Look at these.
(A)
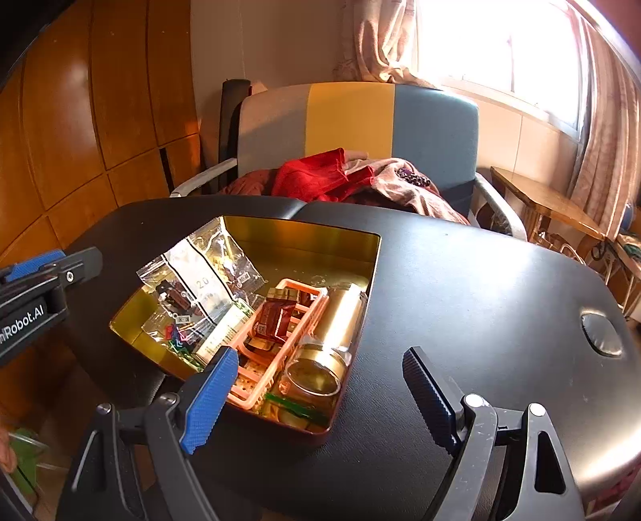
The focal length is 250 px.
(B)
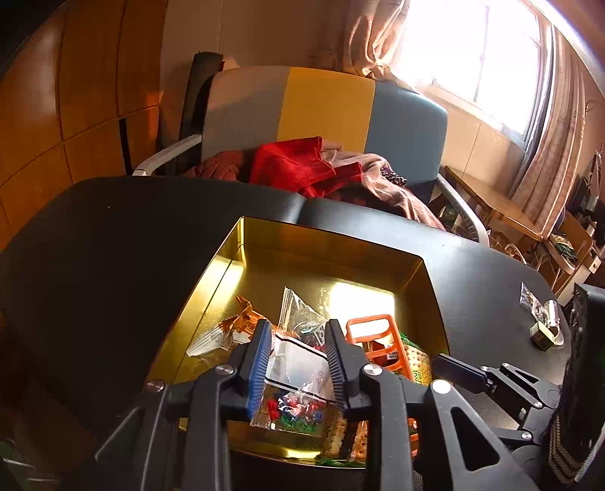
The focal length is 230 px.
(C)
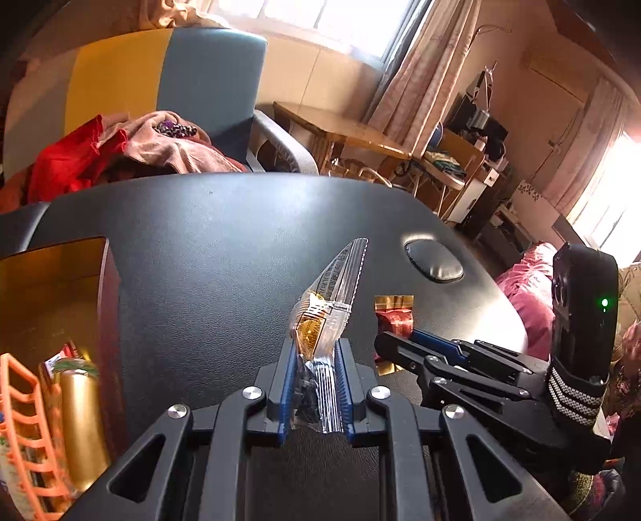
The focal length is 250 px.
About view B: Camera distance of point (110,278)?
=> 27.6 cm.
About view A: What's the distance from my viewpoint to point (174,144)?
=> 113.6 cm.
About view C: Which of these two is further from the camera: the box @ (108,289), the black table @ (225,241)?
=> The black table.
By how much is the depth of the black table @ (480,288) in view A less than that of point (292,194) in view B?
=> 18.5 cm.
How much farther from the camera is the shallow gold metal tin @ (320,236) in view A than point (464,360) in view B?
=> 12.4 cm.
